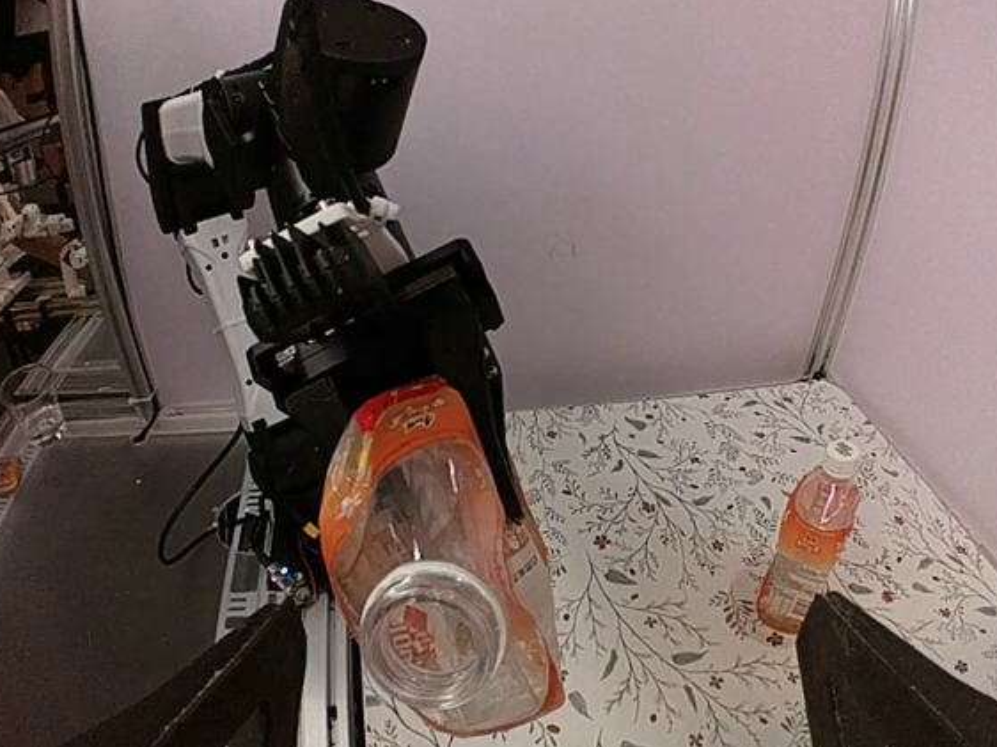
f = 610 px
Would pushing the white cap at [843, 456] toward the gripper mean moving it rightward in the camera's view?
No

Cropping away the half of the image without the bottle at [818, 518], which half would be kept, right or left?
Right

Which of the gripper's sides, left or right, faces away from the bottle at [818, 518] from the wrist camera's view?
Left

